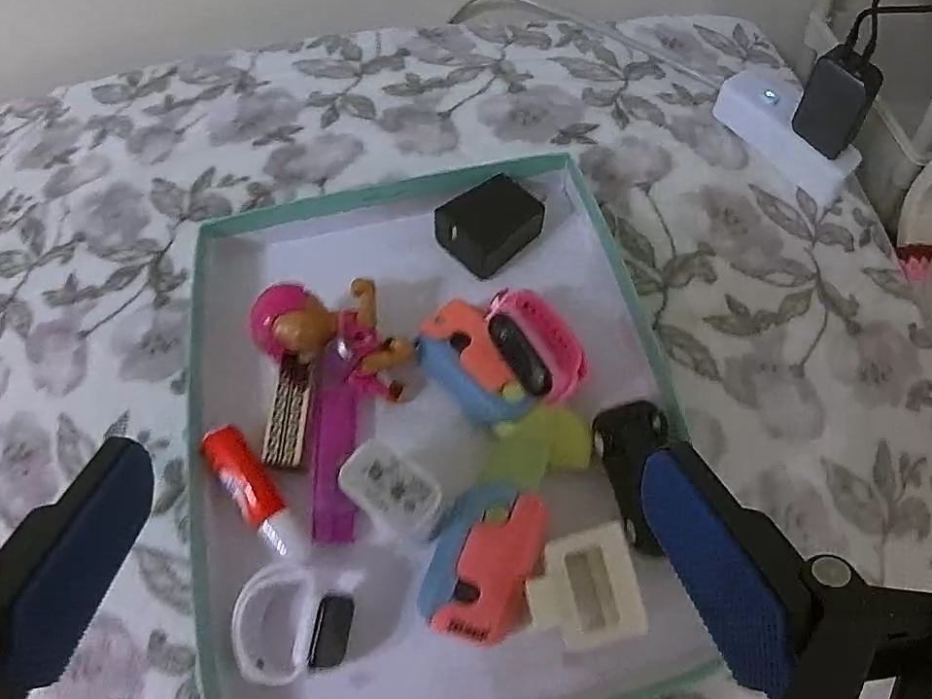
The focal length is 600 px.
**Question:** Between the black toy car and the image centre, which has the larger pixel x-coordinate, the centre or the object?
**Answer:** the object

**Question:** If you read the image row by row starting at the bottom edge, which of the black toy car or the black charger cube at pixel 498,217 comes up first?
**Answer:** the black toy car

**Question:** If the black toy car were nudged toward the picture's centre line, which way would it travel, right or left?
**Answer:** left

